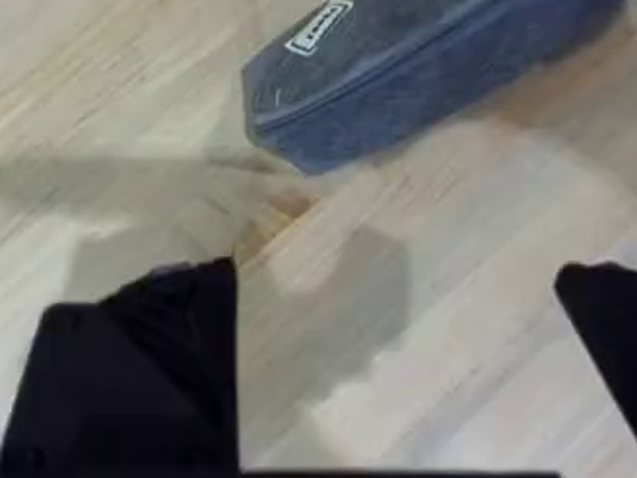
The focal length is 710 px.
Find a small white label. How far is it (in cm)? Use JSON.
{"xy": [303, 43], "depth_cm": 36.3}
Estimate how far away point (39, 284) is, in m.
0.387
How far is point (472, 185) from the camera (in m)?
0.424
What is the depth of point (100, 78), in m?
0.393
